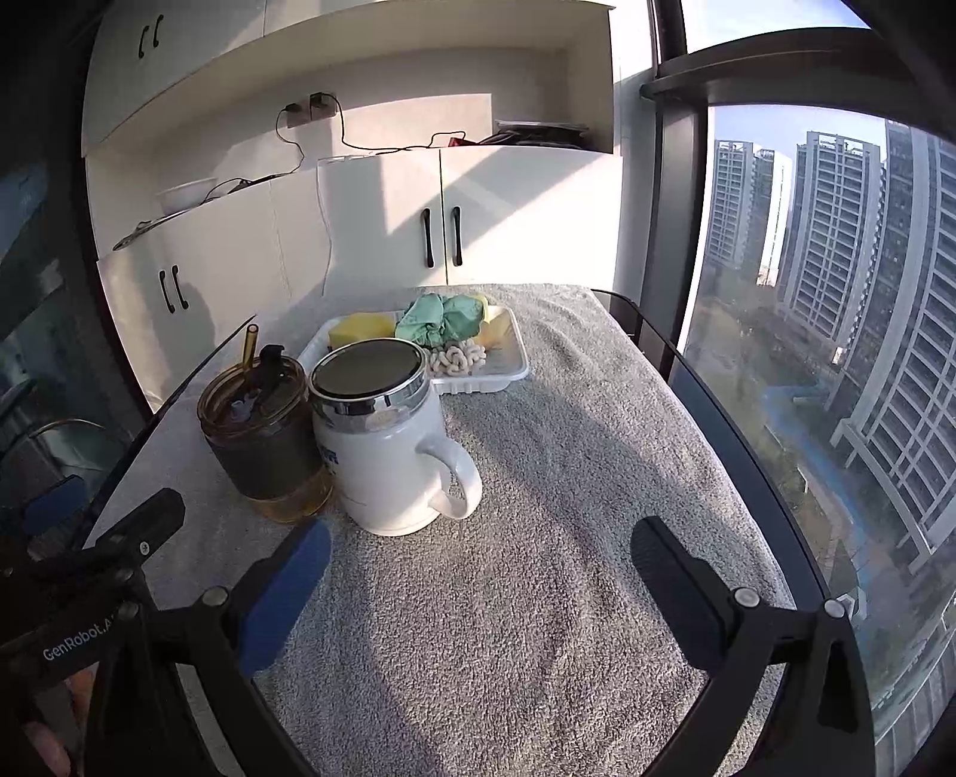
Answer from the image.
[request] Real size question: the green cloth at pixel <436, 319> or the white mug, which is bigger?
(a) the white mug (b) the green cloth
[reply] (a) the white mug
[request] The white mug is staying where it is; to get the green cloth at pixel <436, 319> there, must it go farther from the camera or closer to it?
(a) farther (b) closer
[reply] (b) closer
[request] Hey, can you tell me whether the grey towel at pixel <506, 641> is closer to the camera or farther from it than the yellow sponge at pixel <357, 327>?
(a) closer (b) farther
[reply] (a) closer
